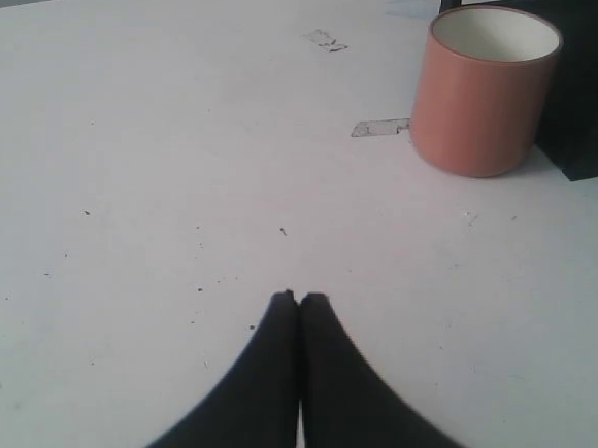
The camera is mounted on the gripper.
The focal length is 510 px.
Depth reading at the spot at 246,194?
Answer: 347 mm
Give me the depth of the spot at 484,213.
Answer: 328 mm
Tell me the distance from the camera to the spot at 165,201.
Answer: 344 mm
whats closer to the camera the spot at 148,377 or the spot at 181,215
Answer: The spot at 148,377
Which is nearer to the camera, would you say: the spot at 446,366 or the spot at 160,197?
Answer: The spot at 446,366
